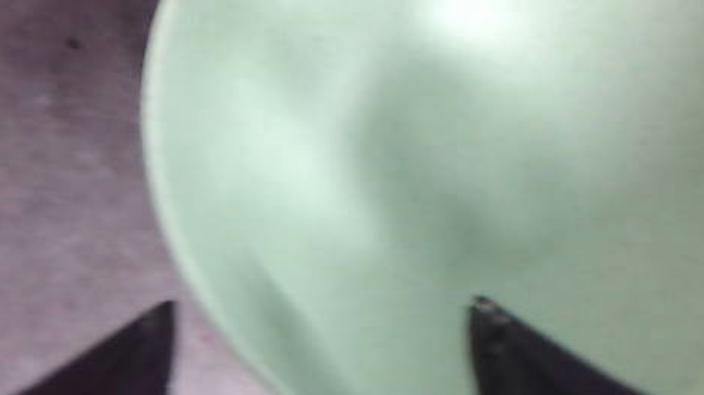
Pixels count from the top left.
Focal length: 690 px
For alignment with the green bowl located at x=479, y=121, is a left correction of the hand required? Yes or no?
no
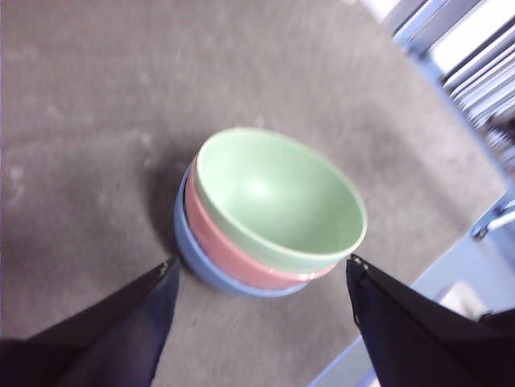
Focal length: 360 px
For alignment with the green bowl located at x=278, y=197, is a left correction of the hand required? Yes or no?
no
